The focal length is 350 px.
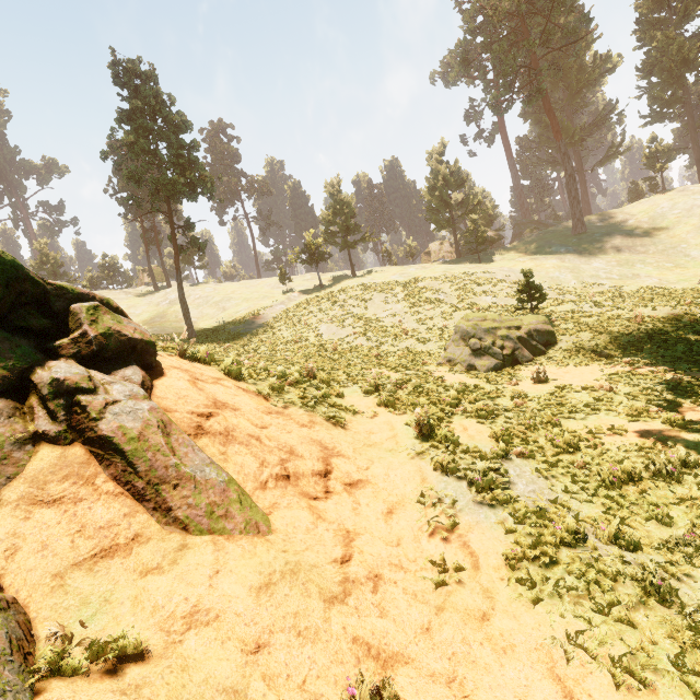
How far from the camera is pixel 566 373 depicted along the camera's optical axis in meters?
15.4

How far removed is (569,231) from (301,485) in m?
56.9

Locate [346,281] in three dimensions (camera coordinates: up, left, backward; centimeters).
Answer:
(828, 46, -4238)

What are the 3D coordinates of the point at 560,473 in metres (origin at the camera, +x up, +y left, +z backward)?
(-3.03, -5.18, -8.62)

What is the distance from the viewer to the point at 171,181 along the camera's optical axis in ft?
100

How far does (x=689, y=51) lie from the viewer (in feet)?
172

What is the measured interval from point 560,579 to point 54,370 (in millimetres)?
9059

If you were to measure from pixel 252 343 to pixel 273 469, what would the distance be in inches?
880

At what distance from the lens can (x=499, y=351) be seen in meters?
17.1

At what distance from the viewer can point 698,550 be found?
623 centimetres

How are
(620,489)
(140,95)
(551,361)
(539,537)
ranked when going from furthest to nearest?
(140,95) → (551,361) → (620,489) → (539,537)

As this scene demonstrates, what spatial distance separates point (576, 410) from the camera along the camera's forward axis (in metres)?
11.6

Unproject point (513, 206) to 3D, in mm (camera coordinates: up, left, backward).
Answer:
(32567, -37025, -79250)

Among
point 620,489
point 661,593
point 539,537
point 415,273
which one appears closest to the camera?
point 661,593

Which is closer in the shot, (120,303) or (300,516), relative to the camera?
(300,516)

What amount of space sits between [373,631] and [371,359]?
16.6m

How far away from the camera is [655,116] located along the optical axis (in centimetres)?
5781

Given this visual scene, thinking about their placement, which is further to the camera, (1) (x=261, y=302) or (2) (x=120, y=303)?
(2) (x=120, y=303)

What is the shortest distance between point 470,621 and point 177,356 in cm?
917

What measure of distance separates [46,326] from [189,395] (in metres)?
2.91

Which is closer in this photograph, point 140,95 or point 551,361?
point 551,361

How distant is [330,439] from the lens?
359 inches

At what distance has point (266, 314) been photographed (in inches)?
1421
